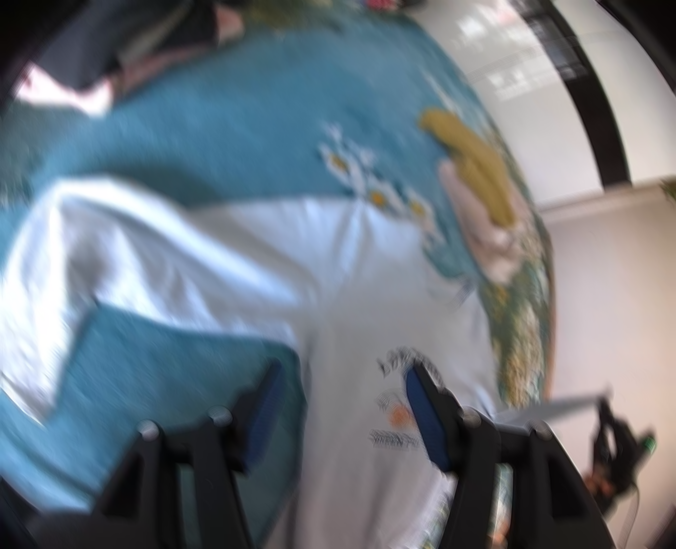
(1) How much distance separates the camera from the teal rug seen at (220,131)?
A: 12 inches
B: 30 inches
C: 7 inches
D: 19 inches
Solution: C: 7 inches
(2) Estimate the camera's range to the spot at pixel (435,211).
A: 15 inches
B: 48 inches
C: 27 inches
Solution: A: 15 inches
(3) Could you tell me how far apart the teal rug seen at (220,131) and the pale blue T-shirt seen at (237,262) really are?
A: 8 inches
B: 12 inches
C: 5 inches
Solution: C: 5 inches
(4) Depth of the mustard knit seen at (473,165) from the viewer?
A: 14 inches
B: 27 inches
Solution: A: 14 inches
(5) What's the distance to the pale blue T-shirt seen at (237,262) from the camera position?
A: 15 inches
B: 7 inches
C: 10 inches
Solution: B: 7 inches
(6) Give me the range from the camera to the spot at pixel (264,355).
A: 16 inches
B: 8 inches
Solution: B: 8 inches
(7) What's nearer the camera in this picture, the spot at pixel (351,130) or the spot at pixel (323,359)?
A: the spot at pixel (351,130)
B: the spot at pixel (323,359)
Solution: B: the spot at pixel (323,359)
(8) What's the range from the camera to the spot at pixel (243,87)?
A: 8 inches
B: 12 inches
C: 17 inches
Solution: A: 8 inches
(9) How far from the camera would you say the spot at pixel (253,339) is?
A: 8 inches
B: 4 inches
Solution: A: 8 inches
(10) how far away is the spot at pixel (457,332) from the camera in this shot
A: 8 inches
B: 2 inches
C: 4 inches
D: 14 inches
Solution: D: 14 inches
